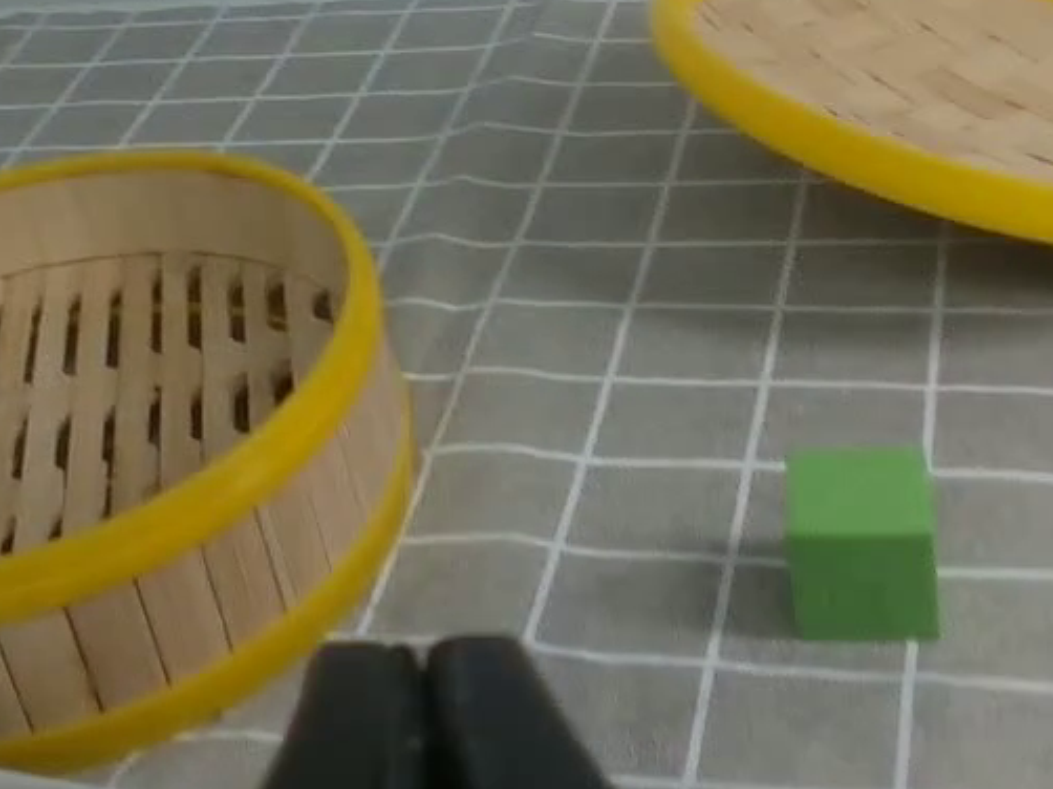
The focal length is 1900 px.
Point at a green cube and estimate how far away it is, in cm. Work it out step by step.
Location: (854, 487)
Opposite edges: (862, 450), (862, 638)
Apparent span = 638 - 450 = 188 px
True span ~ 4.9 cm
Depth = focal length * true span / apparent span = 1900 * 4.9 / 188 = 49.5 cm
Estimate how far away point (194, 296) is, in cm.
63.7
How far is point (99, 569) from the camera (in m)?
0.481
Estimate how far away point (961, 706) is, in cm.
46.9
